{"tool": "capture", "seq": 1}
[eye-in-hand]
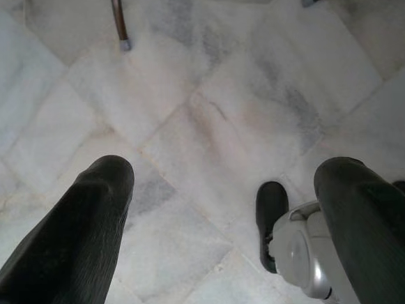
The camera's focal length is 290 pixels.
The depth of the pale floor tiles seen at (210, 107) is 64.4 cm.
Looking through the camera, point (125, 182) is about 9.3 cm away.
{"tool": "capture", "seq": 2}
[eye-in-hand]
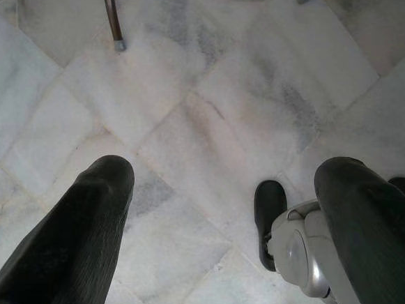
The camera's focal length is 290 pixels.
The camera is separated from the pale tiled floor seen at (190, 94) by 64.5 cm.
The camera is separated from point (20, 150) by 68.4 cm.
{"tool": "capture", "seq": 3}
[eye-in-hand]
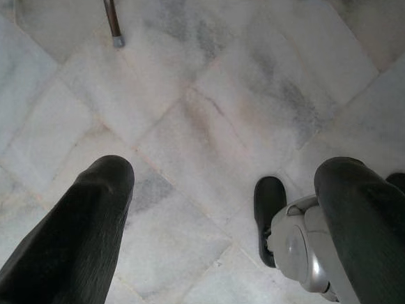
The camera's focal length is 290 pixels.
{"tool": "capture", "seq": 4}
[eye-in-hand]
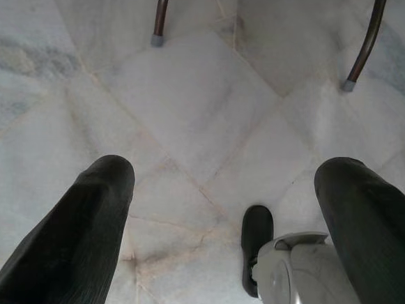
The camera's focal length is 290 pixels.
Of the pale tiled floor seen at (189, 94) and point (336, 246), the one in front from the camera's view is point (336, 246).
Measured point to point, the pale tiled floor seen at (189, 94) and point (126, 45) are 19.0 cm apart.
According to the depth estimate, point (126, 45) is 66.9 cm from the camera.
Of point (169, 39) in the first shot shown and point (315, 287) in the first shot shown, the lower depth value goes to point (315, 287) in the first shot shown.
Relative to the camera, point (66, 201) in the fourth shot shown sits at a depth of 7.0 cm.
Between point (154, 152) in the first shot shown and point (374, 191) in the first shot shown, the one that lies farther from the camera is point (154, 152) in the first shot shown.
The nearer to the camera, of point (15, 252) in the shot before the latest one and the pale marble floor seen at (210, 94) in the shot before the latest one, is point (15, 252) in the shot before the latest one.
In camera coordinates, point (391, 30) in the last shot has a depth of 68.3 cm.
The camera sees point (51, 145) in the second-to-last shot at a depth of 66.9 cm.
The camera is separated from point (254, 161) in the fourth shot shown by 63.5 cm.
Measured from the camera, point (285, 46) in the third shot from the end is 62.9 cm away.
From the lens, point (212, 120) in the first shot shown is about 64.2 cm away.
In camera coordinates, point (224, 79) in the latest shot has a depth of 65.9 cm.
